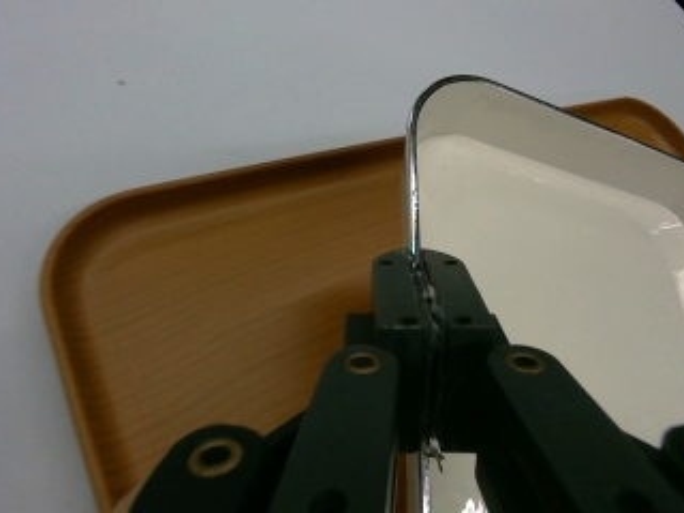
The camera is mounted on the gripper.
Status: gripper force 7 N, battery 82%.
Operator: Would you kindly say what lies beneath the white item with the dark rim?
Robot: A brown wood-look tray is underneath it.
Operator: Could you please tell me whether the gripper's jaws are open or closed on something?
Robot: Closed on a rim
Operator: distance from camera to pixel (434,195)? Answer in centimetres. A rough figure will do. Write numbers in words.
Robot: Fifteen centimetres.
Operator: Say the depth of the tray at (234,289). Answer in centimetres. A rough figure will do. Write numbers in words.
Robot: Eighteen centimetres.
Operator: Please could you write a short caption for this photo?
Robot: A robotic gripper holds the edge of a white, dark-rimmed tray above a brown wood-look tray.
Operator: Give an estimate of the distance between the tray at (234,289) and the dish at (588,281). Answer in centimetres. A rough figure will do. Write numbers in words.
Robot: Thirteen centimetres.
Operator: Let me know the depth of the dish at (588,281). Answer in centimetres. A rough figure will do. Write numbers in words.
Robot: Sixteen centimetres.
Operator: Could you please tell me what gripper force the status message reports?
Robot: The reported gripper force is 7 N.
